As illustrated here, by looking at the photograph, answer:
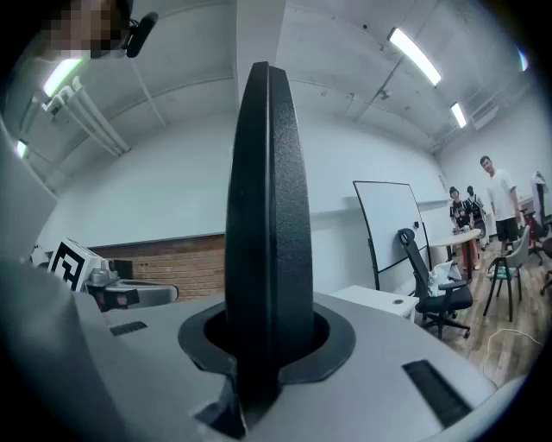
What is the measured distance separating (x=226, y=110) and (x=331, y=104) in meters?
1.538

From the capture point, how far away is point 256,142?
6.8cm

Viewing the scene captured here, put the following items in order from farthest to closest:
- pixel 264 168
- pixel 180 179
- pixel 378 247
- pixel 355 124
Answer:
pixel 355 124
pixel 180 179
pixel 378 247
pixel 264 168

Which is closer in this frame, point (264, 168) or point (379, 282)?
point (264, 168)

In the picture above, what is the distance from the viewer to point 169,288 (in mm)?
147

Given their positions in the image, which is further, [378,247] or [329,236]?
[329,236]

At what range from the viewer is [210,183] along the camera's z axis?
3.781 ft

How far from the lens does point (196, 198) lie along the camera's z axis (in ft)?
3.618

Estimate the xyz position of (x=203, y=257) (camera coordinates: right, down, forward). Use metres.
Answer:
(-0.673, 0.335, 1.108)

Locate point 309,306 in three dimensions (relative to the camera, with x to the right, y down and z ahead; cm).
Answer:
(1.7, 4.3, 5.8)

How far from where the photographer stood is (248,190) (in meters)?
0.064

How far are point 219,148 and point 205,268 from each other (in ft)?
4.093

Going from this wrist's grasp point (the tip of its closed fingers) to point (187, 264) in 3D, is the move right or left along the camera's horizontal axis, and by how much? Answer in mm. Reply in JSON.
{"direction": "left", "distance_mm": 827}

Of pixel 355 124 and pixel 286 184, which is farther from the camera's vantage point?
pixel 355 124

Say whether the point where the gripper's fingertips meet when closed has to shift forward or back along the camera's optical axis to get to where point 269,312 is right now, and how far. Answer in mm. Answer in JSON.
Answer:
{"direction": "back", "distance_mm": 53}

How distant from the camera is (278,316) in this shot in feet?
0.176

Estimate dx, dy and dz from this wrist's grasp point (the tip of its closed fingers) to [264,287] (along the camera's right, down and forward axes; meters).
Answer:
(0.002, -0.023, -0.051)

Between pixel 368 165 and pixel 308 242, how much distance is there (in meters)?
2.016

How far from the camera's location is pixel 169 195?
1.080m

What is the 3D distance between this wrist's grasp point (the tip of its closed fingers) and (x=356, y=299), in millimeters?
964

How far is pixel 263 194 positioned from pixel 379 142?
274.6 cm

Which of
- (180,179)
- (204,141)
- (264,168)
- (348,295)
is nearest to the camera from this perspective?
(264,168)

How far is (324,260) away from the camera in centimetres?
121.3

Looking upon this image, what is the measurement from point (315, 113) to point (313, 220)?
1.671 m

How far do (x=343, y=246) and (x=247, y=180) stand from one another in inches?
56.58

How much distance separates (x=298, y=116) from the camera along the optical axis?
1530mm

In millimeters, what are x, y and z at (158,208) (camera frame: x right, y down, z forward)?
(-1158, -131, 1037)
